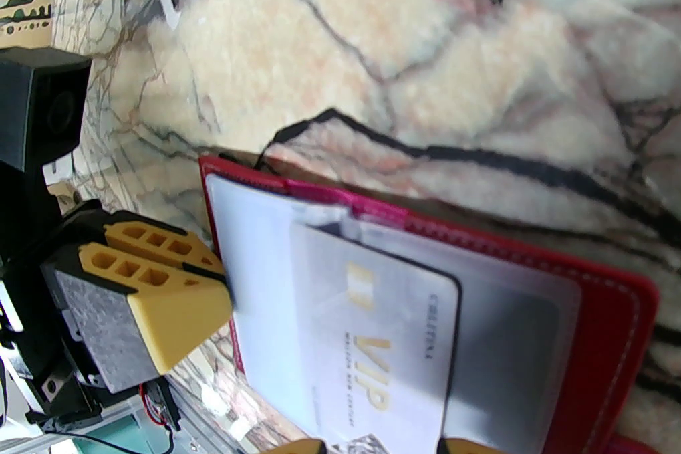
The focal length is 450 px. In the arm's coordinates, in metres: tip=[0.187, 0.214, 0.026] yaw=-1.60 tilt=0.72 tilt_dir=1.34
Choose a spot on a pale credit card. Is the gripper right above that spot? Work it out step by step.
Pale credit card: at (375, 315)
Spot straight below the gripper: (439, 384)
Error right in the image ≈ -0.020 m
Error up in the image ≈ 0.011 m
Image right, in the arm's axes = (cos(yaw), sin(yaw)) = (cos(-1.60), sin(-1.60)) = (-0.029, -1.000)
Image up, in the arm's axes = (-sin(yaw), cos(yaw)) = (1.000, -0.029)
Move = error right × image right + error up × image up = -0.020 × (-0.029, -1.000) + 0.011 × (1.000, -0.029) = (0.012, 0.020) m
New position = tip + move = (0.187, 0.214) + (0.012, 0.020) = (0.199, 0.234) m
Distance to move = √(0.012² + 0.020²) = 0.023 m
Lined up (within 0.02 m)? 0.023 ≥ 0.02, so no
